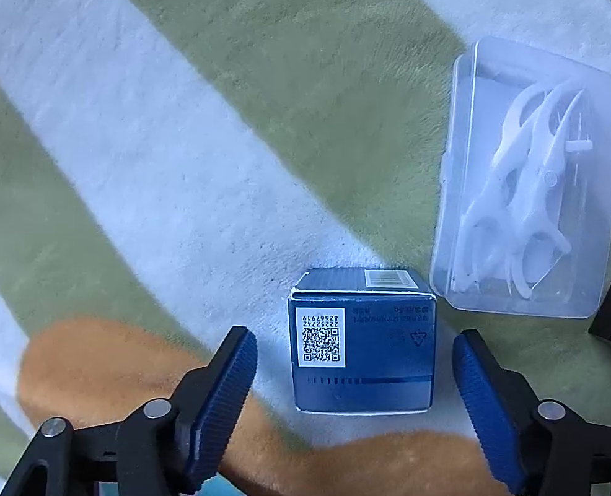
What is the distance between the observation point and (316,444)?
0.124 metres

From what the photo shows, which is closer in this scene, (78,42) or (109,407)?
(78,42)

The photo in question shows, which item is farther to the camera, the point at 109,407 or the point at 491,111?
the point at 109,407

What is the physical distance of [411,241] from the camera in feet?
0.375

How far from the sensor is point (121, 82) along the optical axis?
0.360ft

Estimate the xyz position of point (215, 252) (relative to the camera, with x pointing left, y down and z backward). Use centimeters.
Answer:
(2.8, 0.2, -11.9)

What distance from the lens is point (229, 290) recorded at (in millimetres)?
120

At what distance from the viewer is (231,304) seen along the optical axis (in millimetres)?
121

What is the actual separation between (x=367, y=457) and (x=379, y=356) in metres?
0.059

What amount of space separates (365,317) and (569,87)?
0.106 metres

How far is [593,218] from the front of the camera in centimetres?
10.7

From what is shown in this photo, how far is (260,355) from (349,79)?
9.2 cm

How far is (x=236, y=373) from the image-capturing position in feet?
0.327

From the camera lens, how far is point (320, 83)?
0.108 m

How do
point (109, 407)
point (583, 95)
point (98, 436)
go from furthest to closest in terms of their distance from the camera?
point (109, 407)
point (583, 95)
point (98, 436)

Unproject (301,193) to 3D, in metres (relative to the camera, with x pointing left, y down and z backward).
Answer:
(0.001, -0.016, -0.115)

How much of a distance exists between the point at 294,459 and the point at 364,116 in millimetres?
120
